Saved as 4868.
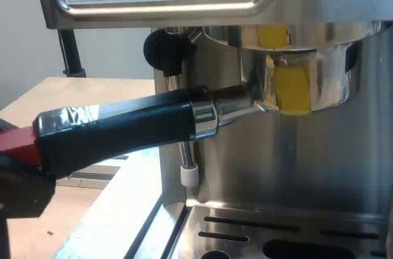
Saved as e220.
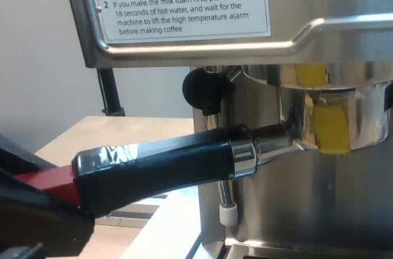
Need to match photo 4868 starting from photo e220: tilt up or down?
Down.
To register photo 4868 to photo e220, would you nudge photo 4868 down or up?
Down.
